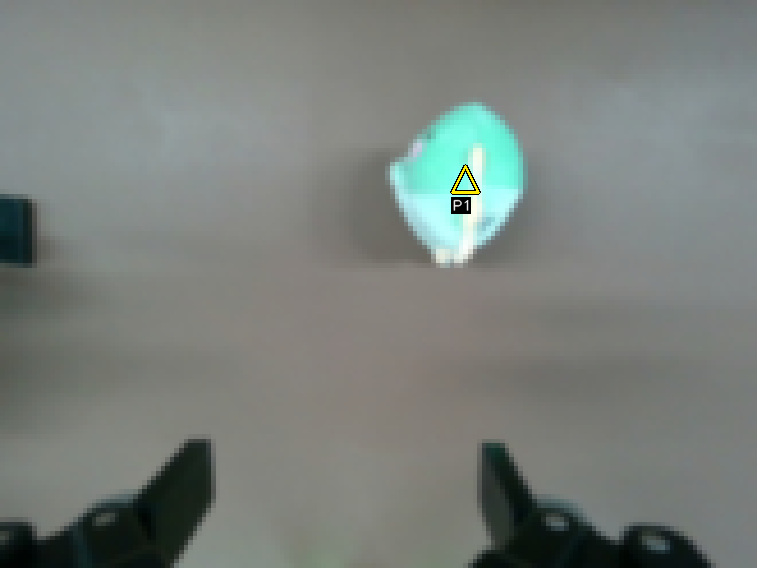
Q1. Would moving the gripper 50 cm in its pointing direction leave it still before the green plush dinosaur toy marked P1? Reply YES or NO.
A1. NO

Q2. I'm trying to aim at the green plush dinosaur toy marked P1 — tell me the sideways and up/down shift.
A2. The end effector points straight at the green plush dinosaur toy marked P1 after shifting 8.3 cm to the right and 12.3 cm up.

